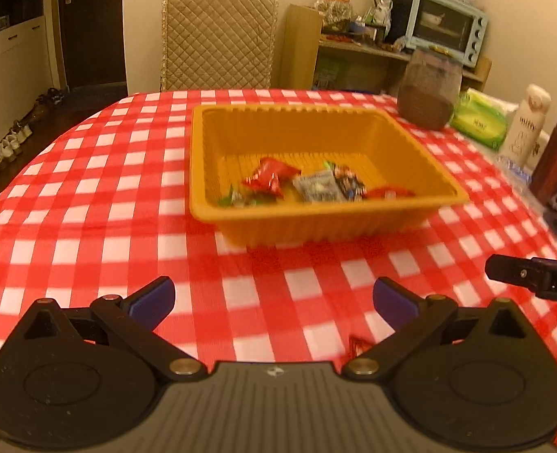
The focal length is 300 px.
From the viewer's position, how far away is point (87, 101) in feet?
7.246

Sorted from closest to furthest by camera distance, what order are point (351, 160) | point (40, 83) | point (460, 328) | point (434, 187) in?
1. point (460, 328)
2. point (434, 187)
3. point (351, 160)
4. point (40, 83)

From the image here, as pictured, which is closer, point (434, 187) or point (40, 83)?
point (434, 187)

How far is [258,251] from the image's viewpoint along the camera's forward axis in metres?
0.284

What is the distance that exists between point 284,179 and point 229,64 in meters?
0.904

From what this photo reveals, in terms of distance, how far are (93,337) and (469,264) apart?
0.357 meters

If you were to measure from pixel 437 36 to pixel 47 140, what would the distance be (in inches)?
101.36

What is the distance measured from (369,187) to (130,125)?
371mm

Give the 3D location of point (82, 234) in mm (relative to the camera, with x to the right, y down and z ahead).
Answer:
(-199, 11, 264)

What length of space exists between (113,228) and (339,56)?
4.555ft

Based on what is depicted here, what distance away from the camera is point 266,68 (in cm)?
107.8

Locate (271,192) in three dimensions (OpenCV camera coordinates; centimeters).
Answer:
(-0.8, -3.6, 32.1)

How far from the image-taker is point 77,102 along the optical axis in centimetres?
219.2

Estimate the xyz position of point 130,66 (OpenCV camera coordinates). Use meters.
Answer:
(-0.682, -0.722, 1.132)

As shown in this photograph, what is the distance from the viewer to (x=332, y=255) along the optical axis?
0.292m

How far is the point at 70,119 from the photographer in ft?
6.443

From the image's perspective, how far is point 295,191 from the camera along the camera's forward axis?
0.348 metres

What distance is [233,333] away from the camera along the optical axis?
0.224 m

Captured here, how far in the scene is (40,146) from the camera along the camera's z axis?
167.6 cm

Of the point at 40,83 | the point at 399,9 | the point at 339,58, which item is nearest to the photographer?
the point at 399,9

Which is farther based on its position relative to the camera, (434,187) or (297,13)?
(297,13)

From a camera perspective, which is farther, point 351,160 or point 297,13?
point 297,13

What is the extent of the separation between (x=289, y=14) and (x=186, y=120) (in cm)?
98.9
